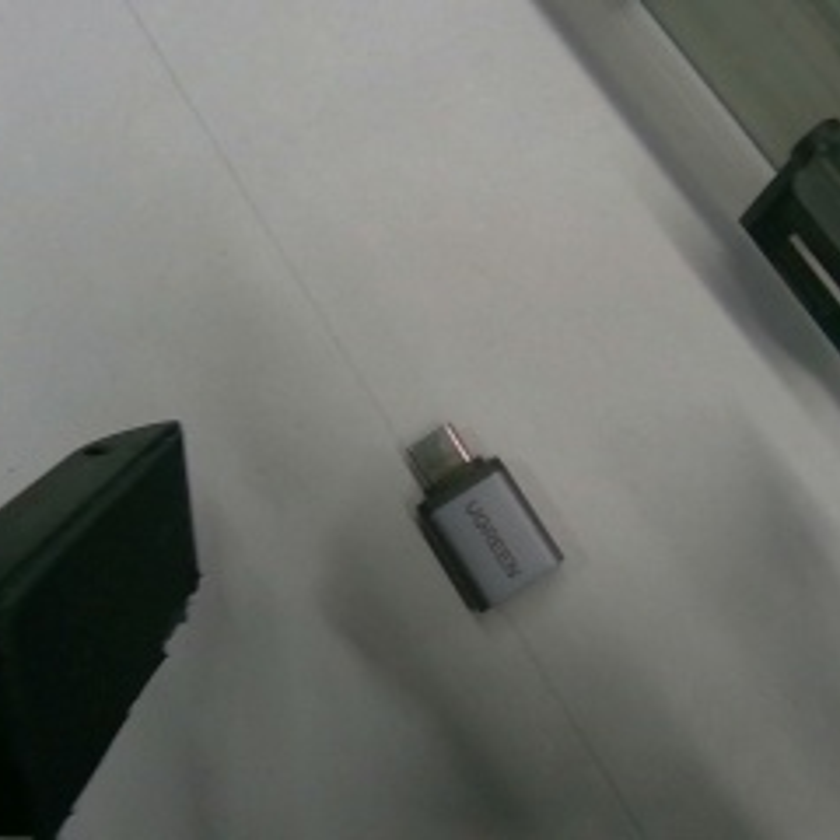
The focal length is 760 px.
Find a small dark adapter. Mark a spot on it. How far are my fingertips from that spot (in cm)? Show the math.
Where the fingertips would meet: pixel (524, 463), depth: about 11.2 cm
Small dark adapter: pixel (488, 537), depth: about 11.0 cm
Ahead = object depth - fingertip depth = 11.0 - 11.2 = -0.2 cm
Right of the fingertips: about -0.5 cm
Down from the fingertips: about 1.0 cm
Total distance = sqrt(ahead^2 + right^2 + down^2) = sqrt((-0.2)^2 + (-0.5)^2 + 1.0^2) = 1.1 cm
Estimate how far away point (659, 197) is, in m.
0.125
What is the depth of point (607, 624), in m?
0.114
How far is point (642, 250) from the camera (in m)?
0.123
